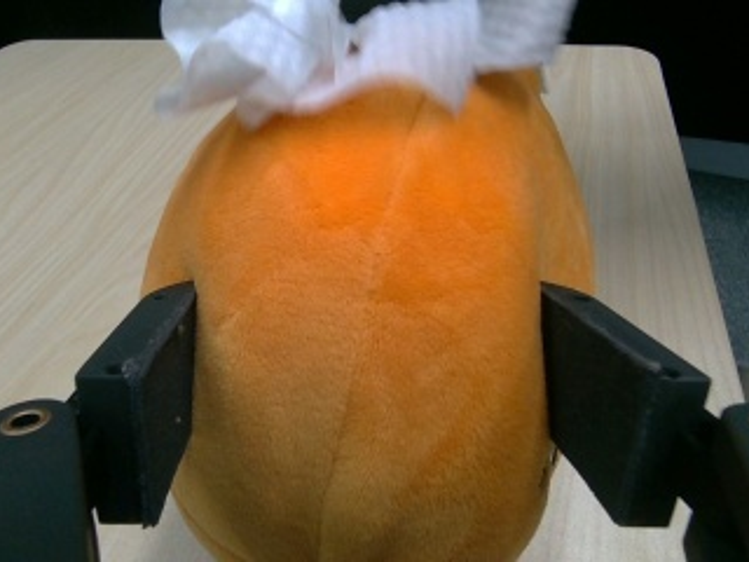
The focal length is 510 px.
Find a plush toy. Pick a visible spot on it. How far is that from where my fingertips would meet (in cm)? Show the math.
Where the fingertips would meet: at (361, 314), depth ≈ 11.4 cm
Plush toy: at (370, 223), depth ≈ 7.8 cm
Forward = object depth - fingertip depth = 7.8 - 11.4 = -3.6 cm
Right of the fingertips ≈ -0.2 cm
Down from the fingertips ≈ -1.6 cm
Distance = √(forward² + right² + down²) = √((-3.6)² + (-0.2)² + (-1.6)²) = 3.9 cm
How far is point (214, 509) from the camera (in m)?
0.085
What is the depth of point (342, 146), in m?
0.084
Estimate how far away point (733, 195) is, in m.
1.220
